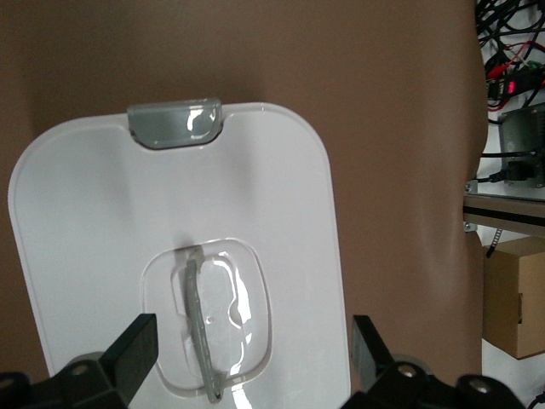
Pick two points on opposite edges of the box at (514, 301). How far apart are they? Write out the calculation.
True size ≈ 18.4 cm
Edges: (514, 240), (514, 356)
Size in the image = 356 − 240 = 116 px
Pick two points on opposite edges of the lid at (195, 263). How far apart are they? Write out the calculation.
True size ≈ 23.7 cm
Edges: (26, 280), (337, 249)
Size in the image = √((337 − 26)² + (280 − 249)²) = 313 px
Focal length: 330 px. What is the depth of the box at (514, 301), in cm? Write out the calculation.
Depth = focal length × true size / size in the image = 330 × 18.4 / 116 = 52.3 cm
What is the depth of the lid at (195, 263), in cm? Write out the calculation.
Depth = focal length × true size / size in the image = 330 × 23.7 / 313 = 25.0 cm
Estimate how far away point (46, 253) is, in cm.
23.0
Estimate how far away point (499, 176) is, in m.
0.512
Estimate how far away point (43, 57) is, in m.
0.337
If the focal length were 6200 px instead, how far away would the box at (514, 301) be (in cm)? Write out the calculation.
Depth = focal length × true size / size in the image = 6200 × 18.4 / 116 = 983.4 cm
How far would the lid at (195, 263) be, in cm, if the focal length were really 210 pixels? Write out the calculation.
Depth = focal length × true size / size in the image = 210 × 23.7 / 313 = 15.9 cm
